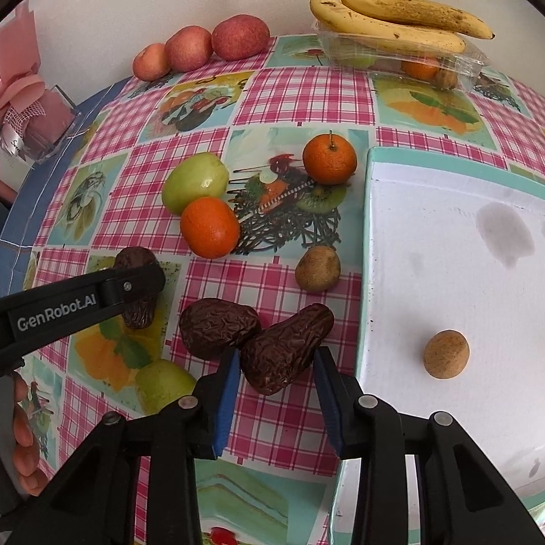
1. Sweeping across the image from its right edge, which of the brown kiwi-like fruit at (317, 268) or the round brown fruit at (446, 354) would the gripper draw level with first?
The round brown fruit.
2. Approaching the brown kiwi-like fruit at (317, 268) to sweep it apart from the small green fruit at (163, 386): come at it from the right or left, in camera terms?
Left.
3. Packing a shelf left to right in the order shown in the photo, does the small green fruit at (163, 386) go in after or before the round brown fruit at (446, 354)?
Before.
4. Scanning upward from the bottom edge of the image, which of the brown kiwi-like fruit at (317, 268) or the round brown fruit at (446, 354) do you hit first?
The round brown fruit.
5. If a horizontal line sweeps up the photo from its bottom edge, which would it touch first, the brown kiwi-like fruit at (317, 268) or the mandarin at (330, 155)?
The brown kiwi-like fruit.
